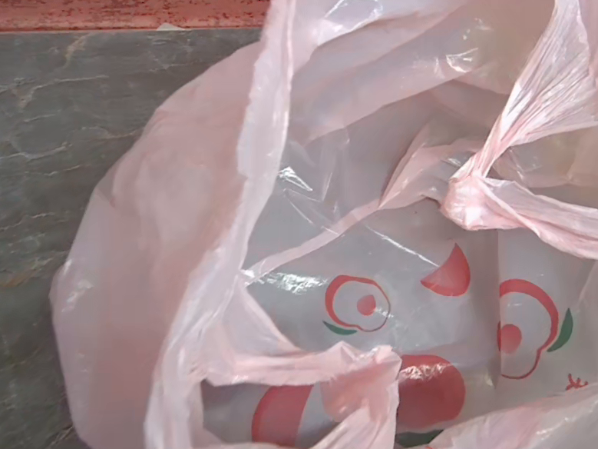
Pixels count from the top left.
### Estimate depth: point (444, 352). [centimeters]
36.9 centimeters

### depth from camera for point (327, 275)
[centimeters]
39.4 centimeters

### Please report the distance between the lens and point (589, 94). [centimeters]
24.1 centimeters

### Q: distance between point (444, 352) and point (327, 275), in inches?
4.0 inches

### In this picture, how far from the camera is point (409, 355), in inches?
14.3 inches

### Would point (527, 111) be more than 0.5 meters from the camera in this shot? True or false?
false

